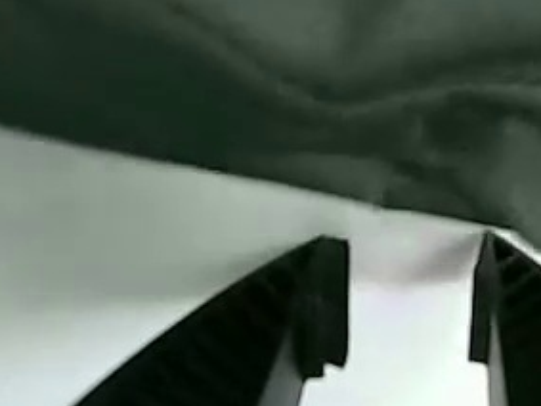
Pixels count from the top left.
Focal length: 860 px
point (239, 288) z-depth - 0.12 m
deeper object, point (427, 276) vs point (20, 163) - point (427, 276)
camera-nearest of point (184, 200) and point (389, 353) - point (184, 200)
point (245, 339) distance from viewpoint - 0.11 m
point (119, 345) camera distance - 0.13 m
